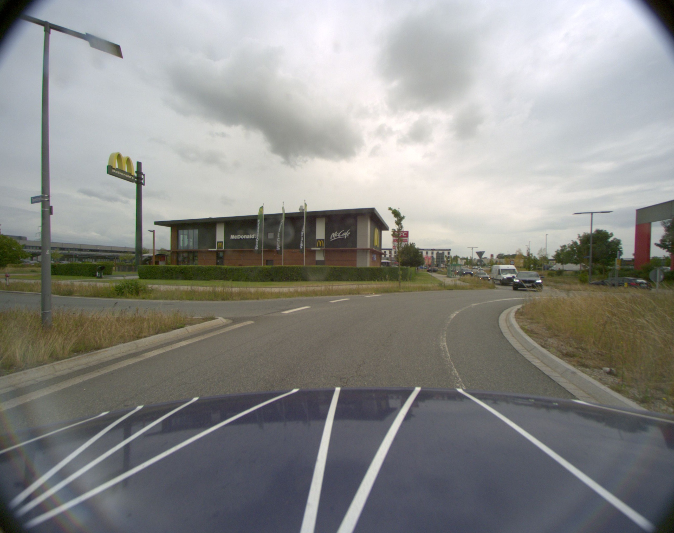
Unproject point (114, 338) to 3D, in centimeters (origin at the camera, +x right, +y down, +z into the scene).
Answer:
(-478, 149, 506)

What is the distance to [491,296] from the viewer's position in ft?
48.2

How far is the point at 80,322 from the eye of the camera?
6.28 metres

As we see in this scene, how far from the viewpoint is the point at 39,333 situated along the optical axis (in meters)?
5.20

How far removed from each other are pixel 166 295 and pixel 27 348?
987cm

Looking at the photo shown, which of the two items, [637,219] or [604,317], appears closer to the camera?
[604,317]

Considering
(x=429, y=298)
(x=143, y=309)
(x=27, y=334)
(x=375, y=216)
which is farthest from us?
(x=375, y=216)

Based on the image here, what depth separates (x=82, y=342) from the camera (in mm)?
4874

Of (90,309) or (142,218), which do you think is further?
(142,218)

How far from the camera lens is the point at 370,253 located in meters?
34.3

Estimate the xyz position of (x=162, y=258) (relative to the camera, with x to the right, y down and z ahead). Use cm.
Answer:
(-3484, -212, 4698)

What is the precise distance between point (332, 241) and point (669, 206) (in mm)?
50416

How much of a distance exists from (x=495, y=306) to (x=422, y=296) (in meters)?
4.20

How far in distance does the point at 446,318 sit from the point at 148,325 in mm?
8531

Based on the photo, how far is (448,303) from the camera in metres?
11.1

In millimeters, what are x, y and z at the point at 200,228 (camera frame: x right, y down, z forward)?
(-24689, -7357, 42412)

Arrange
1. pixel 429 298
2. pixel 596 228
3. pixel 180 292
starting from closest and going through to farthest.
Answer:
pixel 429 298, pixel 180 292, pixel 596 228

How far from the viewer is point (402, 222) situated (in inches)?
698

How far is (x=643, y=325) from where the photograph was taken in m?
5.92

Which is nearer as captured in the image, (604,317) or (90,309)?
(604,317)

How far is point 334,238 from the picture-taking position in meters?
34.5

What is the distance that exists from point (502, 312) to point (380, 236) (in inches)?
1364

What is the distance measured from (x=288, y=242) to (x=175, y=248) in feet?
79.3
